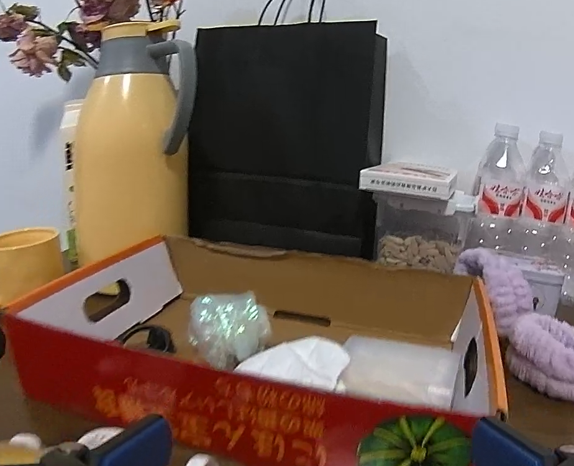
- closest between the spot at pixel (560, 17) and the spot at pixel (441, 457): The spot at pixel (441, 457).
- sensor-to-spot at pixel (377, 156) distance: 57.2 centimetres.
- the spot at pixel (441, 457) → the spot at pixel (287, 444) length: 8.2 centimetres.
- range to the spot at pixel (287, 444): 22.7 centimetres.
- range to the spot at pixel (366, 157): 53.0 centimetres.
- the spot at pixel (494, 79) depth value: 56.6 centimetres.
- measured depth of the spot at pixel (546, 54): 53.2 centimetres.
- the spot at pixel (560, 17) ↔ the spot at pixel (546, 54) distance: 6.4 centimetres.
